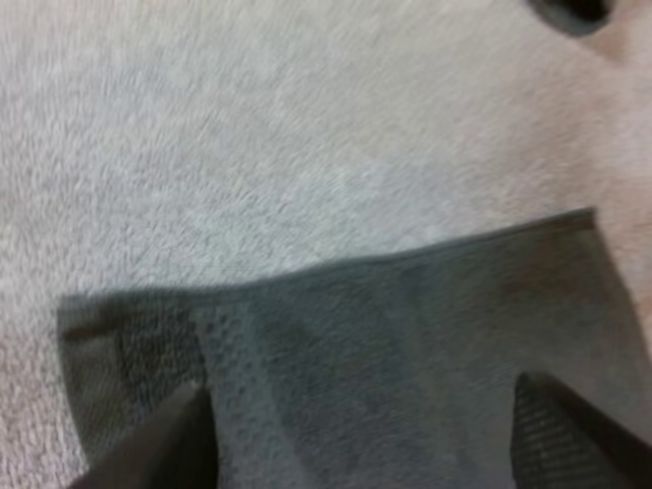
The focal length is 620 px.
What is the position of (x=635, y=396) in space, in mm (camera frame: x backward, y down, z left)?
(-298, 67, -141)

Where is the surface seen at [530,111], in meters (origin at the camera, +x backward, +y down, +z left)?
(-0.328, -0.076, -0.101)

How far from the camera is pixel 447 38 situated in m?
0.307

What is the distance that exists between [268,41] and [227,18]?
0.059 feet

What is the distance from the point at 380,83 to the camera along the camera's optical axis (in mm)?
286

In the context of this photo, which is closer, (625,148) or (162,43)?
(162,43)

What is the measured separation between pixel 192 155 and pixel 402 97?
108mm

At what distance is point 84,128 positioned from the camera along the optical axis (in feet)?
0.713

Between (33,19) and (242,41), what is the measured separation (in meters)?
0.077

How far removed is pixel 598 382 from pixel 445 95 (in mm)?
154

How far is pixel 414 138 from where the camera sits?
0.937 feet

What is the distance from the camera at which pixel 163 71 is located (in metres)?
0.238

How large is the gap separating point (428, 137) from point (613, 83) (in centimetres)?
15.3

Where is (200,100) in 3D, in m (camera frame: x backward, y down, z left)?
(-0.241, -0.060, 0.054)

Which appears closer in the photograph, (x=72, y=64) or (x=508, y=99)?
(x=72, y=64)

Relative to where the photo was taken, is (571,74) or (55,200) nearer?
(55,200)

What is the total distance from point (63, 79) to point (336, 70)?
0.113 m

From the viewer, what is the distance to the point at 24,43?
0.711 ft

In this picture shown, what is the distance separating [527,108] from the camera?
32.8 centimetres

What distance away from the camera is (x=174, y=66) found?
0.789 feet

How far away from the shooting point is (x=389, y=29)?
290mm
